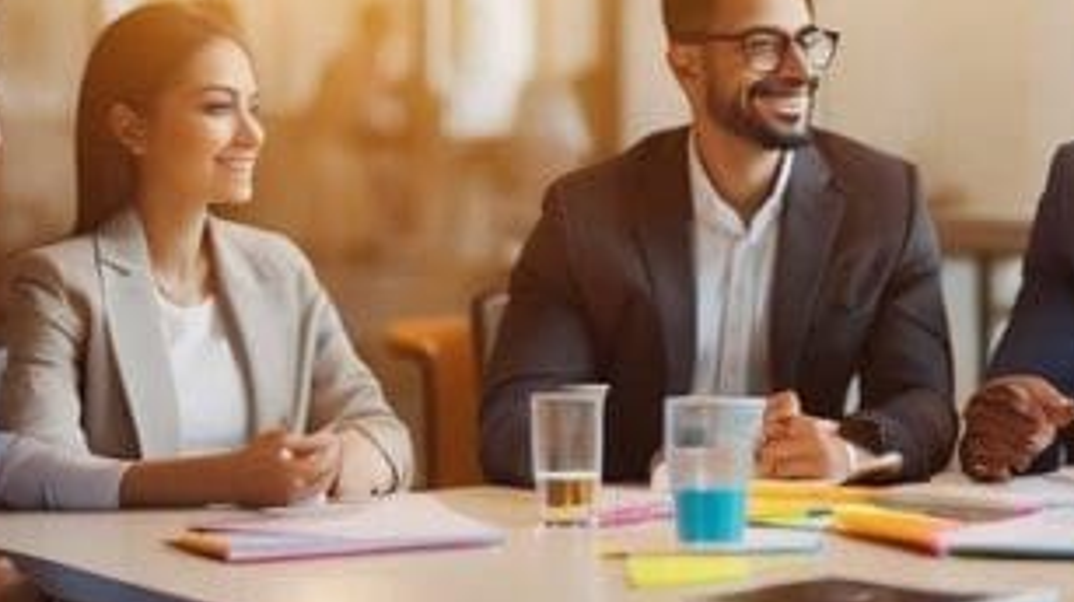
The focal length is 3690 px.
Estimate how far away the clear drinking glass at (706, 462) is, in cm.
379.5
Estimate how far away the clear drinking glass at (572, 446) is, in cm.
403.5
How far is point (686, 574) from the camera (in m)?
3.600
